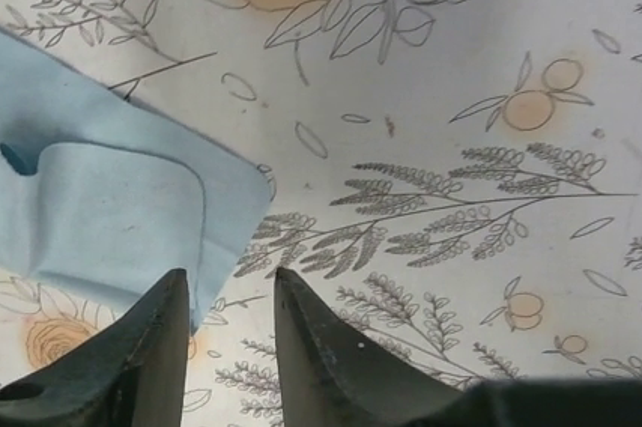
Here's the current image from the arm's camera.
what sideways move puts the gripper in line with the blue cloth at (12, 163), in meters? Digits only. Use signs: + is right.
-0.07
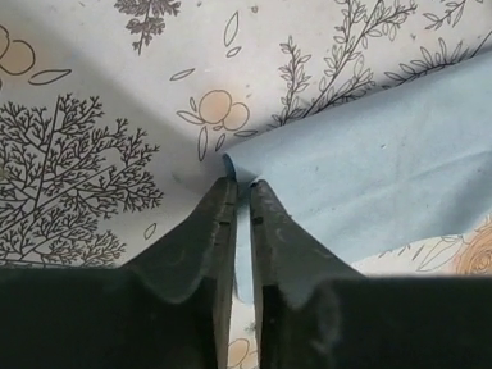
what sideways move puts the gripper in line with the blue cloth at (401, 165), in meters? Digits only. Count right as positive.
0.06
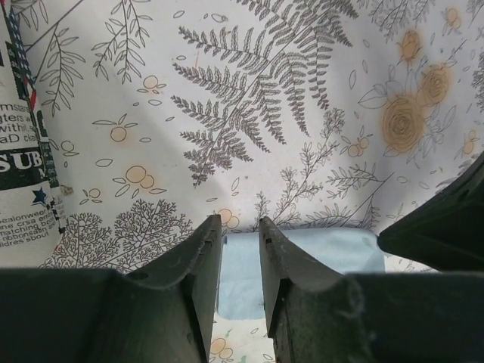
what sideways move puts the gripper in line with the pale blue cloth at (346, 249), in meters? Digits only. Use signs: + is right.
0.08
